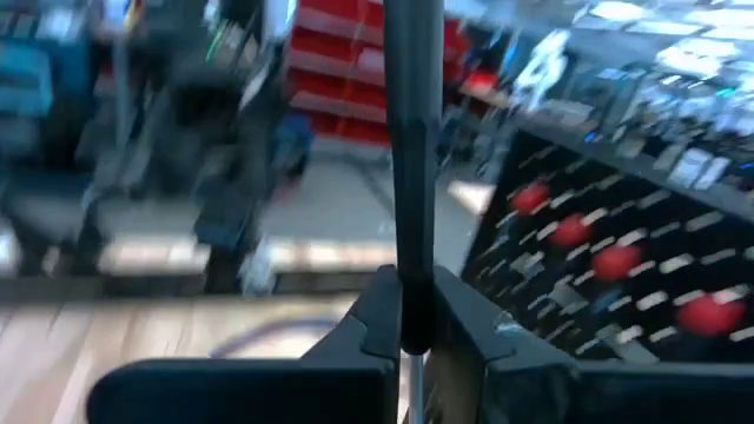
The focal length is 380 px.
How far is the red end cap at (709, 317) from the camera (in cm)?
16.0
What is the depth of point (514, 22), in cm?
425.8
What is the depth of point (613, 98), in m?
3.86
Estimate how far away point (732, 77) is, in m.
3.70
